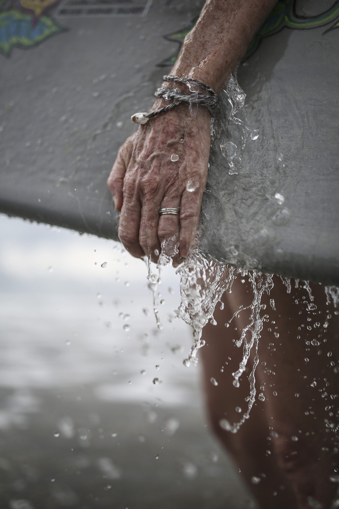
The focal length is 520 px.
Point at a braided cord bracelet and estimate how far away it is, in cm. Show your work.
Location: (181, 97)
Endpoints: (130, 117), (213, 90)
Size in the image = sqrt((213 - 130)**2 + (117 - 90)**2) = 87 px
Actual size ~ 7.9 cm
Distance from the camera = focal length * actual size / size in the image = 520 * 7.9 / 87 = 47.2 cm
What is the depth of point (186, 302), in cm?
51.1
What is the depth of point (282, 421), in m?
0.563
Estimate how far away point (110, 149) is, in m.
0.585
